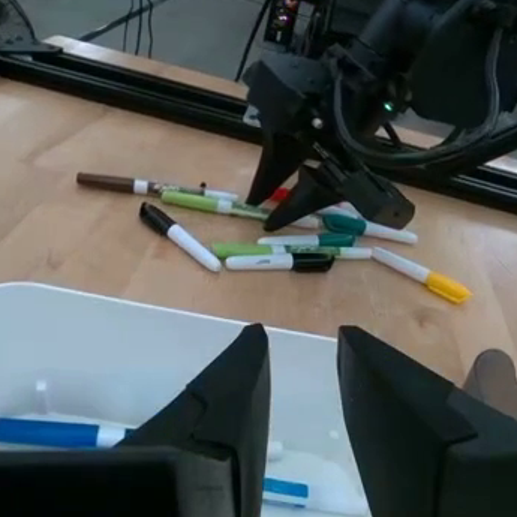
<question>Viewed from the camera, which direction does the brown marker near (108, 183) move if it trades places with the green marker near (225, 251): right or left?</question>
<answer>right</answer>
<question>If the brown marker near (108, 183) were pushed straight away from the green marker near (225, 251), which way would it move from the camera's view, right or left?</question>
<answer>left</answer>
